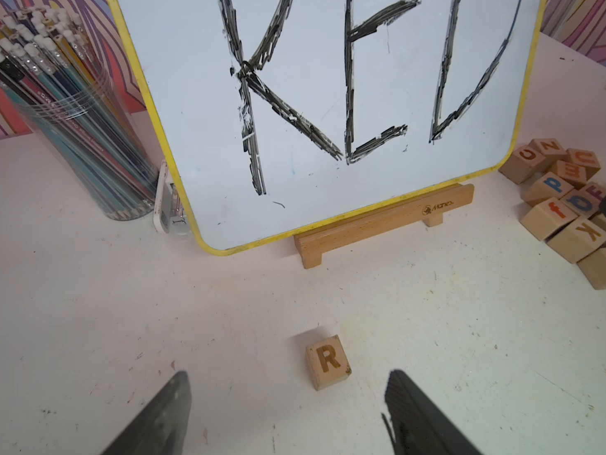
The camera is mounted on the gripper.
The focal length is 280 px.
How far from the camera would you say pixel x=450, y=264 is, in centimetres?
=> 30.7 centimetres
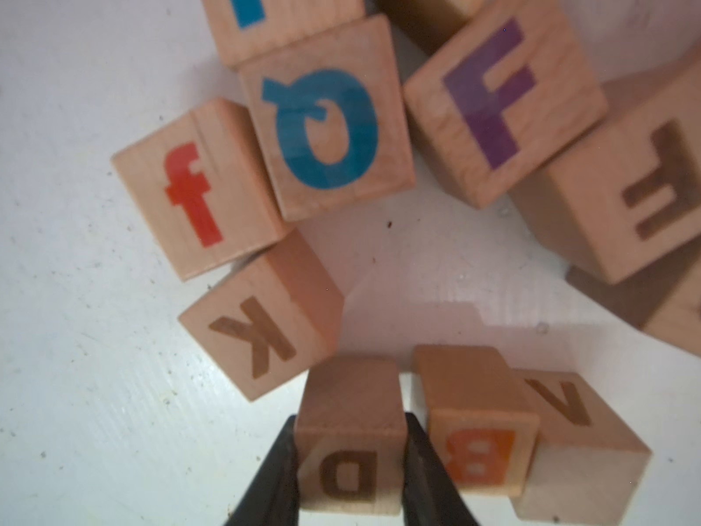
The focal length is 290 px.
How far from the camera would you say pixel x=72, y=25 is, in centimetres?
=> 8.4 centimetres
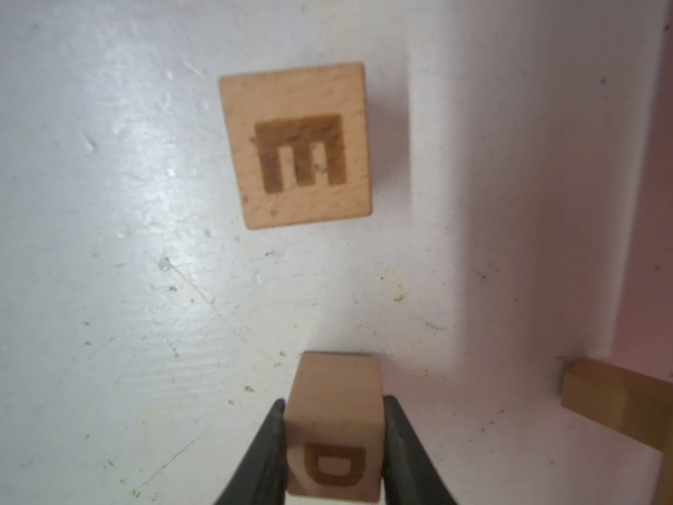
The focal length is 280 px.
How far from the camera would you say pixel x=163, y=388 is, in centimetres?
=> 11.1 centimetres
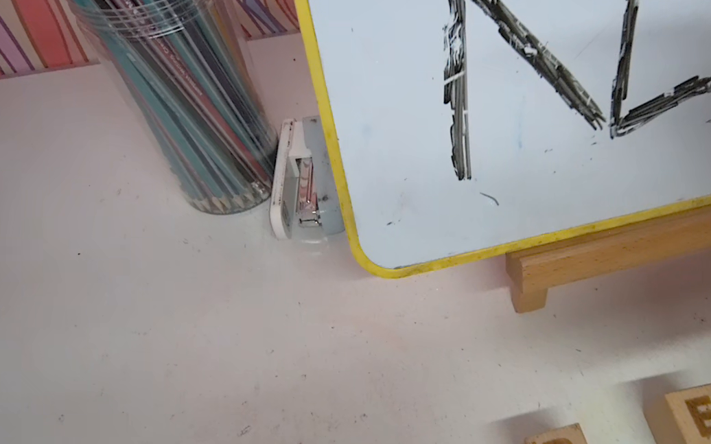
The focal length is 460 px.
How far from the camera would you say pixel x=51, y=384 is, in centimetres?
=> 30.3 centimetres
